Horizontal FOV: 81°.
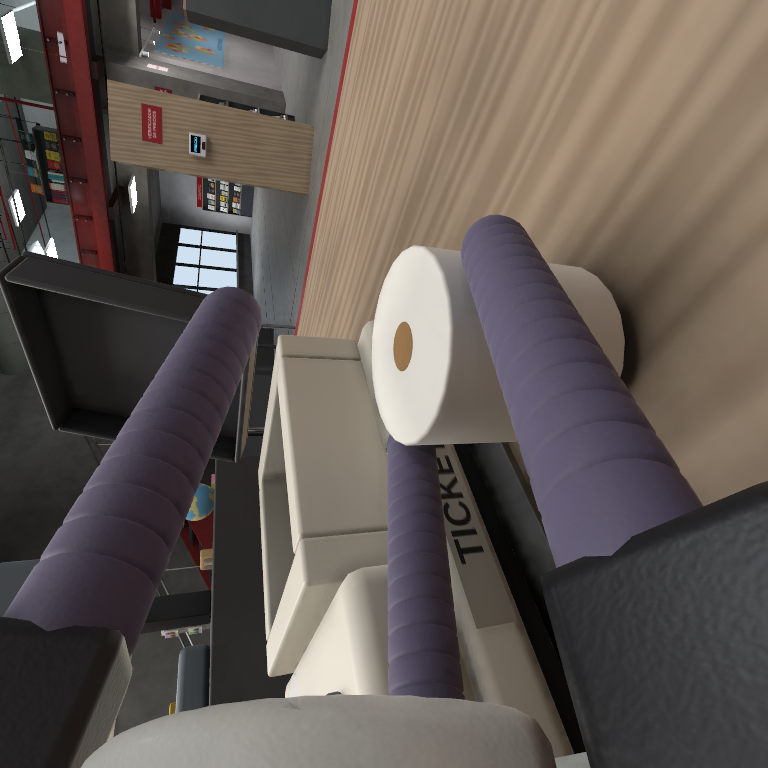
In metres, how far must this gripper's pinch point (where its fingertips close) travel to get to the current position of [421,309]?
0.020

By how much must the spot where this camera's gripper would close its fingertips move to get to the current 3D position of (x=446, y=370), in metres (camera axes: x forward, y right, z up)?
(-0.029, 0.017, -0.013)

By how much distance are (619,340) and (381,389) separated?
7.4 centimetres

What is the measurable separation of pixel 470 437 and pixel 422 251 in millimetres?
55

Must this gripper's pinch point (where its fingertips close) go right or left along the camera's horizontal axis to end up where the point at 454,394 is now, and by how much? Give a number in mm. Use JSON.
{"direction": "right", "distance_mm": 20}

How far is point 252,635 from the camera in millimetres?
389

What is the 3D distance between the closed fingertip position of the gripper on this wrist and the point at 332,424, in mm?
84

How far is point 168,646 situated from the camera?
23.872 feet

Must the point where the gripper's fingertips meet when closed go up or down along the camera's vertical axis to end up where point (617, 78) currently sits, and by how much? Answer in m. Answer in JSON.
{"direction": "up", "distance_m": 0.080}

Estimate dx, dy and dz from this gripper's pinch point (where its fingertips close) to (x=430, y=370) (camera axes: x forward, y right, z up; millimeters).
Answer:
(-20, 14, -12)

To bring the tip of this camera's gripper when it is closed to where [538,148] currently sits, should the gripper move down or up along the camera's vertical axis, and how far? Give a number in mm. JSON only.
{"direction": "up", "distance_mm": 76}

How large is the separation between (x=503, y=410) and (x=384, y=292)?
0.193 feet

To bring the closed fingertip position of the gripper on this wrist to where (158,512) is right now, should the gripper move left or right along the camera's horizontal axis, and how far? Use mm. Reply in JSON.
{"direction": "left", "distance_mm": 34}

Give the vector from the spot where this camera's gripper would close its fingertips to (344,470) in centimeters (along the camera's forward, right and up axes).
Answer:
(5.7, -1.5, -5.4)

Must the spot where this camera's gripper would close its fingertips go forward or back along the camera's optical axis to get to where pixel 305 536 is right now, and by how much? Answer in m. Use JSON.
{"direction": "forward", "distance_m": 0.033}

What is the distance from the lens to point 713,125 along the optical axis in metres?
0.114

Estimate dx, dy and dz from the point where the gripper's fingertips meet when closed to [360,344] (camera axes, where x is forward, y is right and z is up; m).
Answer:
(0.116, -0.011, 0.006)

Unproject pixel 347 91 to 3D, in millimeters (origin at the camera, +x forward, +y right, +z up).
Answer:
(454, -37, 294)

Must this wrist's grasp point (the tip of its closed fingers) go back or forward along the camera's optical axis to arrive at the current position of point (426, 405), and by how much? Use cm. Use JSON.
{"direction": "back", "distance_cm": 1.9}

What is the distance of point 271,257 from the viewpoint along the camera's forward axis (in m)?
9.499
